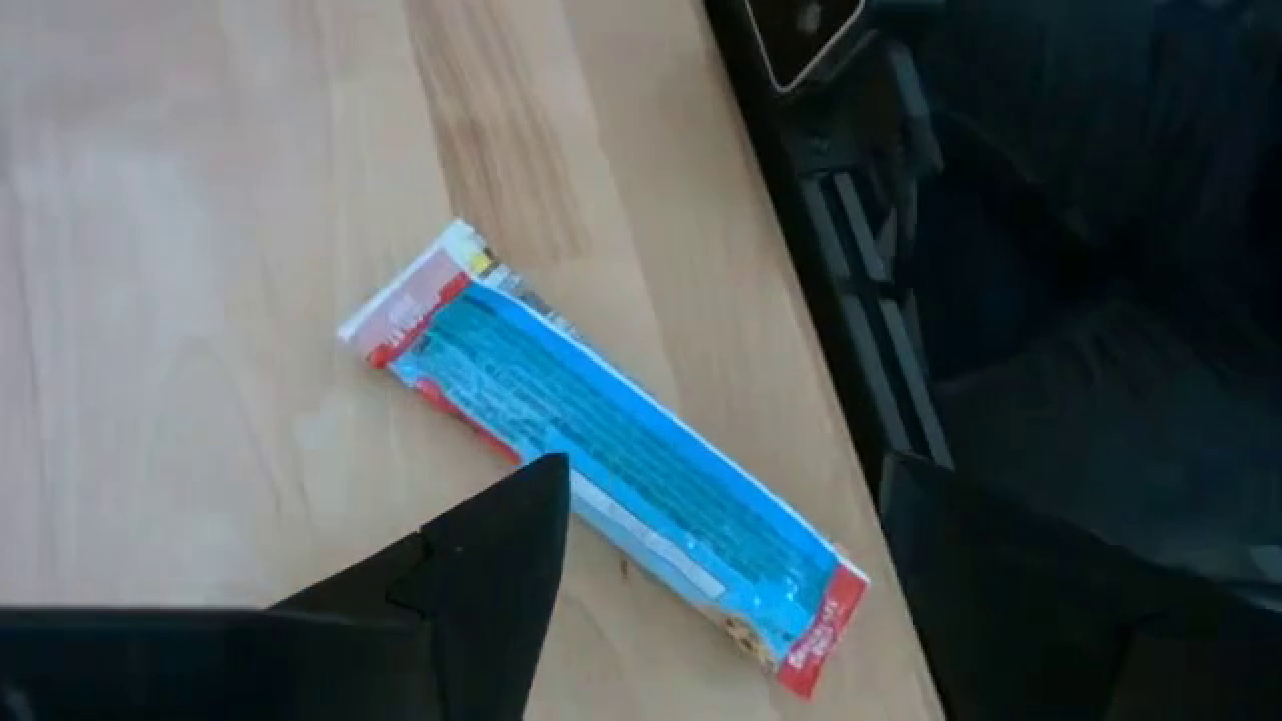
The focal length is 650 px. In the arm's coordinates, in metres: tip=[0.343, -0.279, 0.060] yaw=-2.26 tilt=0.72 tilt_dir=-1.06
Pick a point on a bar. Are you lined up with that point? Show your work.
Bar: pixel (599, 477)
Going straight down, the gripper lands at: (630, 509)
Offset right in the picture ≈ -0.007 m
Offset up in the picture ≈ 0.007 m
Picture right, in the arm's axes = (cos(yaw), sin(yaw)) = (cos(-2.26), sin(-2.26)) = (-0.636, -0.772)
Picture up, in the arm's axes = (-sin(yaw), cos(yaw)) = (0.772, -0.636)
Move = offset right · picture right + offset up · picture up = -0.007 · (-0.636, -0.772) + 0.007 · (0.772, -0.636) = (0.010, 0.001) m
Target = tip + move = (0.343, -0.279) + (0.010, 0.001) = (0.353, -0.278) m
Length of the move = √(0.010² + 0.001²) = 0.010 m
Lined up (within 0.02 m)? 0.010 < 0.02, so yes
